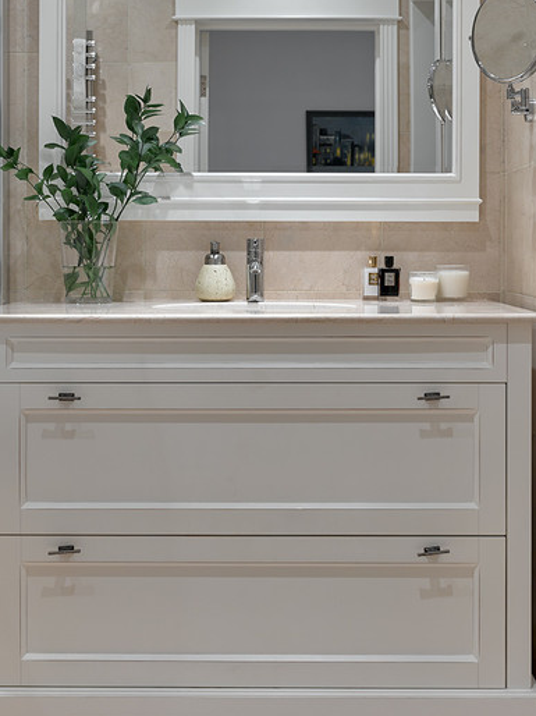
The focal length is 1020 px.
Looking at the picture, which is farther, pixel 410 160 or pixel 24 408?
pixel 410 160

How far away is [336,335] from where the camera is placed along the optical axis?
7.22 feet

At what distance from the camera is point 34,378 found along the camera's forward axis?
2.22 metres

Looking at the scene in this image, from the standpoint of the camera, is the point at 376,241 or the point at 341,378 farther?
the point at 376,241

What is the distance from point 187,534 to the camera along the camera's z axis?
2.24 meters

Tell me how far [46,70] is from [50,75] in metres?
0.02

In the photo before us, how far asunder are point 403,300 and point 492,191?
0.38 meters

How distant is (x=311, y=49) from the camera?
2656 millimetres

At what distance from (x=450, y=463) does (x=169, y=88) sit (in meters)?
1.24

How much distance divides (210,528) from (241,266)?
0.80 meters

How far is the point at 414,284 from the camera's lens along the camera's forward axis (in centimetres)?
264

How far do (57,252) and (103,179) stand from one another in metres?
0.26

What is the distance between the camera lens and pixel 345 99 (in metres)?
2.67

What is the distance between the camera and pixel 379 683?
226 centimetres

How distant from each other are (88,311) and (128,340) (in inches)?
6.0

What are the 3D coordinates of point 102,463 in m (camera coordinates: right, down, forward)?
(-0.36, 0.22, 2.24)

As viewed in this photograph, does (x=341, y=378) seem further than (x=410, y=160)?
No

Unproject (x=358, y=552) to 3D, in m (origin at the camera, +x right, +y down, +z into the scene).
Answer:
(0.19, 0.41, 2.24)

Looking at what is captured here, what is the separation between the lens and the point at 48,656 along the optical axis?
7.45 ft

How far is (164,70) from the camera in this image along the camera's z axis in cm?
267

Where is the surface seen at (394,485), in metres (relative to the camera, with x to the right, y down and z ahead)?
(0.27, 0.27, 2.23)
